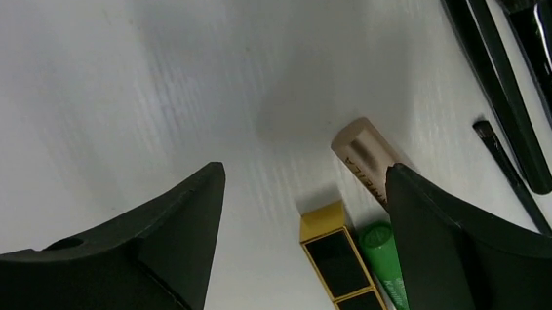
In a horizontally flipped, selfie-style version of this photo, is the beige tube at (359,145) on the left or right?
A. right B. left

B.

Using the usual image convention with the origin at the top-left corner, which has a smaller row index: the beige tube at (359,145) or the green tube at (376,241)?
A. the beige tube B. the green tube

A.

